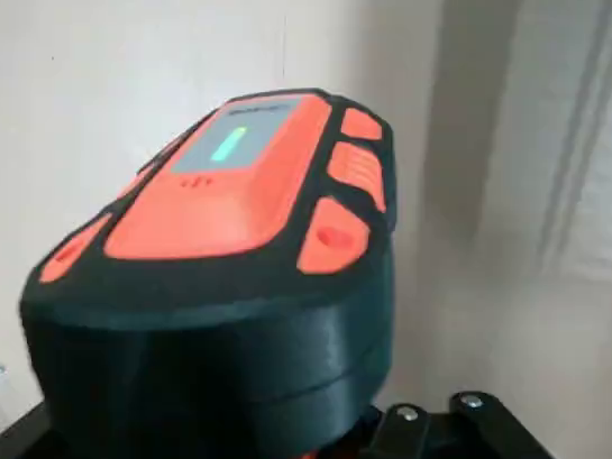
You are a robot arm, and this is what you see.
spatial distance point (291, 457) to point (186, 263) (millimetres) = 33
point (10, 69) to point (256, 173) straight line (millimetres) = 363
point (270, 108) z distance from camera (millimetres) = 119
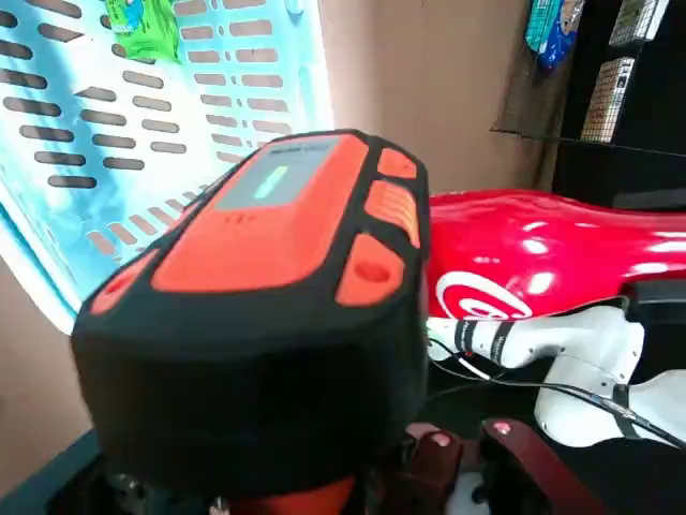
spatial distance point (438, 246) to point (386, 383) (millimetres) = 78
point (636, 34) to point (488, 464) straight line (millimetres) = 1021
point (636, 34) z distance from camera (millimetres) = 810
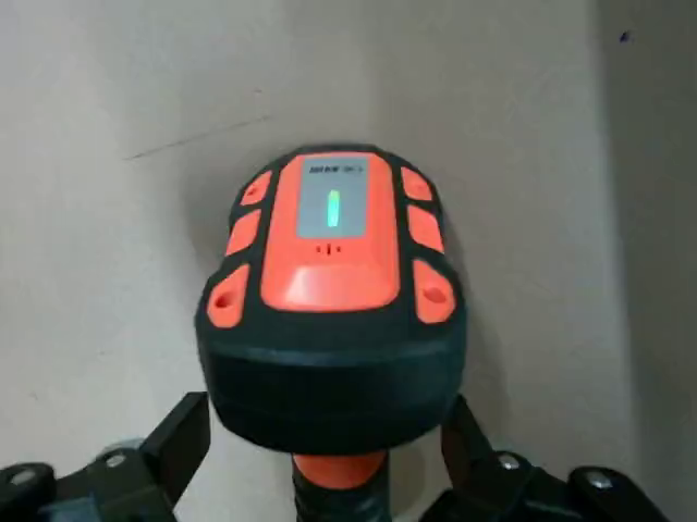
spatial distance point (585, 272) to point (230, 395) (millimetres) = 158
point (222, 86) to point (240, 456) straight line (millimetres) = 170
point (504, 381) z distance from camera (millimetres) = 196
